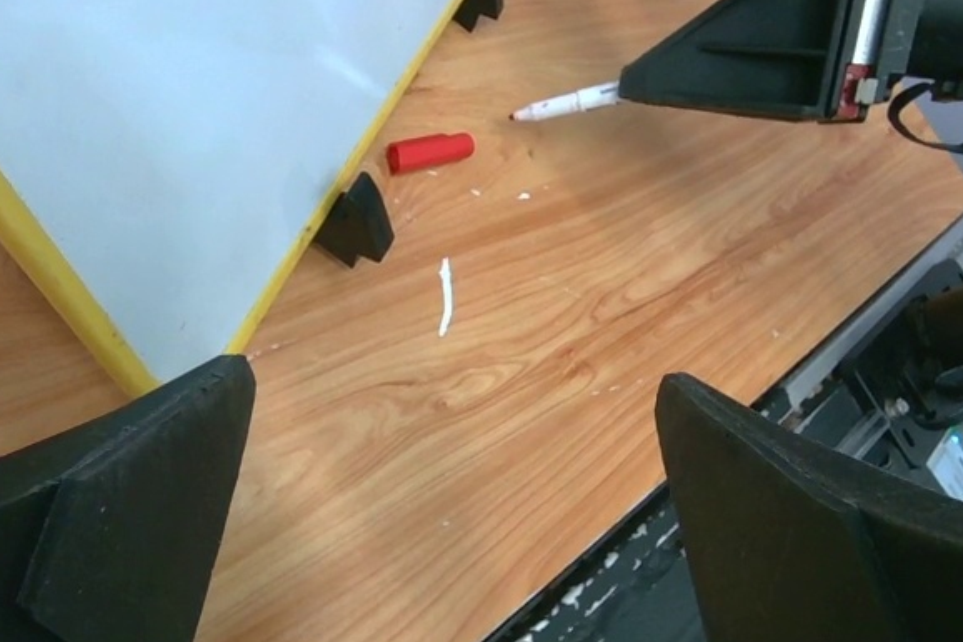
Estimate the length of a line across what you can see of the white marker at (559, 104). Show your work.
Actual size ≈ 4.9 cm
Opposite edges: (510, 116), (618, 92)
Size in pixels = sqrt((618 - 510)^2 + (116 - 92)^2) = 111 px
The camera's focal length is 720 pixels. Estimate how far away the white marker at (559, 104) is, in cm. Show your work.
Distance = focal length * actual size / size in pixels = 720 * 4.9 / 111 = 31.8 cm
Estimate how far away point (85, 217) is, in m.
0.141
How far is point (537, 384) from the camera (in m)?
0.289
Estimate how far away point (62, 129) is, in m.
0.131
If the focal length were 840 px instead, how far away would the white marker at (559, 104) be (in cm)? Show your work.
Distance = focal length * actual size / size in pixels = 840 * 4.9 / 111 = 37.1 cm
